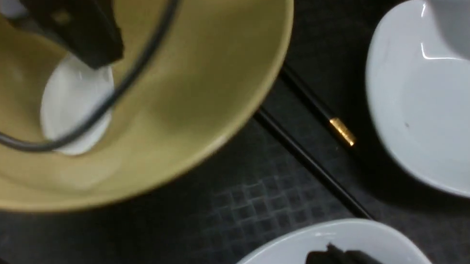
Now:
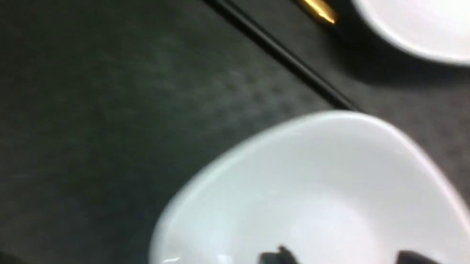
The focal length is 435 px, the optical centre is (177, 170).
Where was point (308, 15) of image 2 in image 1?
[335, 138]
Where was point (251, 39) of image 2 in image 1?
[292, 153]
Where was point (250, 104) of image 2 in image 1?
[287, 204]
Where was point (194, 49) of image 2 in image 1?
[244, 154]
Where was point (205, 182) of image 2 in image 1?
[247, 260]
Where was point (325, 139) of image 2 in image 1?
[350, 239]
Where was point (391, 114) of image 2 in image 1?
[403, 229]
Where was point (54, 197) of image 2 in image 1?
[112, 258]
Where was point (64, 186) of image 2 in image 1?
[122, 250]
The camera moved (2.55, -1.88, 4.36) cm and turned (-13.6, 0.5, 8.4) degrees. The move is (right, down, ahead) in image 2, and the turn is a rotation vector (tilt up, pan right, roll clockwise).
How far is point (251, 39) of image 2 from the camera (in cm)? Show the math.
In image 1: (292, 153)
Lens distortion: small
Without the rotation = (292, 153) rotated by (13.6, -0.5, -8.4) degrees = (281, 30)
Disparity in x = 281 - 251 = 30 px
Pixels from centre = 281 - 177 = 104 px
Depth = (focal length * move right - pixels from centre * move ahead) / disparity = (435 * 2.55 - 104 * 4.36) / 30 = (1109.25 - 453.44) / 30 = 655.81 / 30 = 21.9 cm
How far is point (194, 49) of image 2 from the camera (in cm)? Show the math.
In image 1: (244, 154)
Lens distortion: small
Without the rotation = (244, 154) rotated by (13.6, -0.5, -8.4) degrees = (232, 38)
Disparity in x = 232 - 194 = 38 px
Pixels from centre = 232 - 177 = 55 px
Depth = (focal length * move right - pixels from centre * move ahead) / disparity = (435 * 2.55 - 55 * 4.36) / 38 = (1109.25 - 239.8) / 38 = 869.45 / 38 = 22.9 cm
